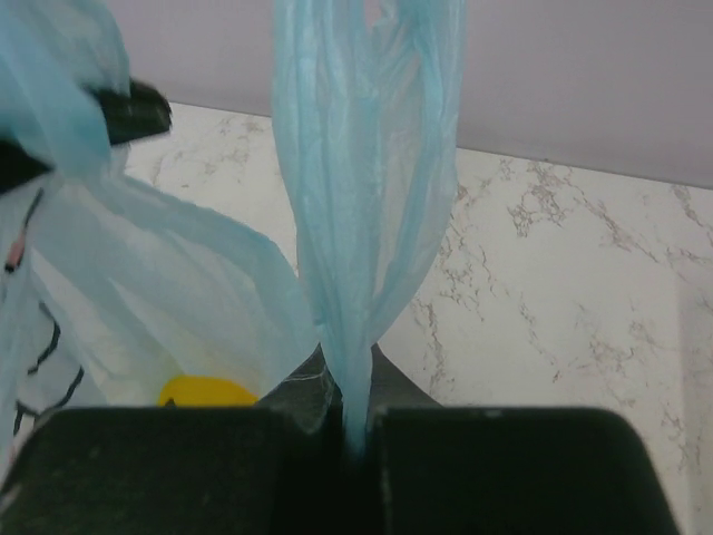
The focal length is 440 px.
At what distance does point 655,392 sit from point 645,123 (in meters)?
0.317

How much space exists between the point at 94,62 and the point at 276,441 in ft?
0.444

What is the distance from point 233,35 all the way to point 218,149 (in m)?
0.161

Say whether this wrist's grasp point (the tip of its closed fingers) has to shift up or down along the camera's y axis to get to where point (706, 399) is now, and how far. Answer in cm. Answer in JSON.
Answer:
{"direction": "down", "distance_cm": 9.4}

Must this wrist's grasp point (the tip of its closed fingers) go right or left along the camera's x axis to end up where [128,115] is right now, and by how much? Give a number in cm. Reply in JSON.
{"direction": "left", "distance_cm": 6.7}

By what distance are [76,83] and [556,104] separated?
54.1 cm

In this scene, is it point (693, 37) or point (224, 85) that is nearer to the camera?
point (693, 37)

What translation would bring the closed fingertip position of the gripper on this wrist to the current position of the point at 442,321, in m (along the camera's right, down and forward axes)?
(0.092, 0.034, 0.297)

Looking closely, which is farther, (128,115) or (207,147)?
(207,147)

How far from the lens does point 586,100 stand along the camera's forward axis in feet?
1.681

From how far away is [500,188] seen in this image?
1.803 feet

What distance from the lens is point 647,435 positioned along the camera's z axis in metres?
0.366

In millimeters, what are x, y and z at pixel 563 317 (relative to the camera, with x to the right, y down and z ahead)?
(211, 49, 438)

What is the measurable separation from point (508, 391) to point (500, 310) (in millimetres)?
86

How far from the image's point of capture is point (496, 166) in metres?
0.574

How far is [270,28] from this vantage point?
58.2 cm

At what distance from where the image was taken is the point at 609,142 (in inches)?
21.33

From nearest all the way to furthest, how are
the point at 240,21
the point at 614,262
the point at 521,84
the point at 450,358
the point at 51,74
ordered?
the point at 51,74 → the point at 450,358 → the point at 614,262 → the point at 521,84 → the point at 240,21

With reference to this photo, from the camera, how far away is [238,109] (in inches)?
28.00

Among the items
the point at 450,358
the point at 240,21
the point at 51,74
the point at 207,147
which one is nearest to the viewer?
the point at 51,74

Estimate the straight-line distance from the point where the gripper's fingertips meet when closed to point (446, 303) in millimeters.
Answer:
325

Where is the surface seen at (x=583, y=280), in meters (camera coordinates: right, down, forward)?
(0.243, 0.013, 0.461)

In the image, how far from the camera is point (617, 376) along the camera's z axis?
397 mm

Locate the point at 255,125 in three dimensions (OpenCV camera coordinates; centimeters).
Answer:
(-15.3, -22.1, 67.2)

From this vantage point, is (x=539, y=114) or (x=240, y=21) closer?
(x=539, y=114)

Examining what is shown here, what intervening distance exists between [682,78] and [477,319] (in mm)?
339

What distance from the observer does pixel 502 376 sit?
40.7 cm
